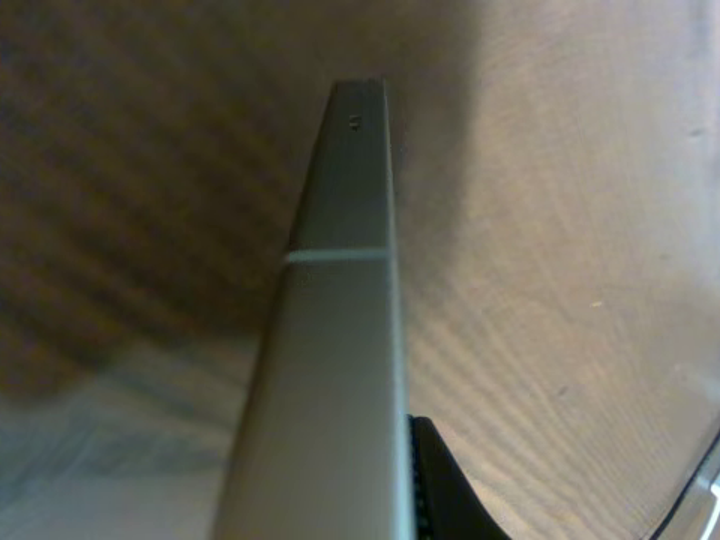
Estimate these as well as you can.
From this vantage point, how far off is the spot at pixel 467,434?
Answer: 16.7cm
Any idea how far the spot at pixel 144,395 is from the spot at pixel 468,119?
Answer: 9.0cm
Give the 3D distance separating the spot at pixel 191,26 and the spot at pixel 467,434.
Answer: 14.6cm
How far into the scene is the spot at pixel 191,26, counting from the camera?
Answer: 7.5cm
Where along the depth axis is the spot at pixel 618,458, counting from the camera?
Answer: 28.2cm
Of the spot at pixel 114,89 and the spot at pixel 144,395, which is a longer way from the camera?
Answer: the spot at pixel 144,395
